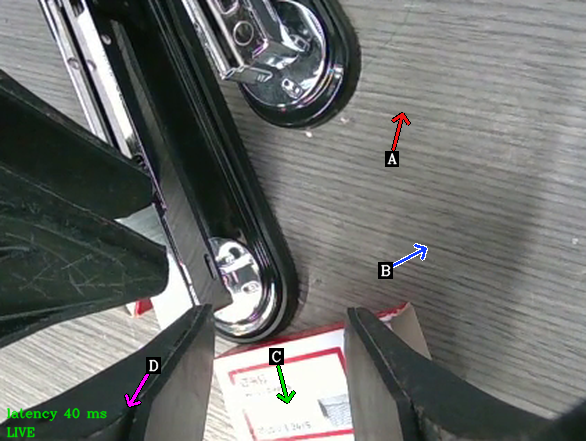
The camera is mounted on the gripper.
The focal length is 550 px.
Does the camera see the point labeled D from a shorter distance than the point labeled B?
yep
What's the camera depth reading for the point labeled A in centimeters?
15.3 cm
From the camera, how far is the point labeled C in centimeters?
16.7 cm
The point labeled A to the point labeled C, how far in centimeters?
9.3 cm
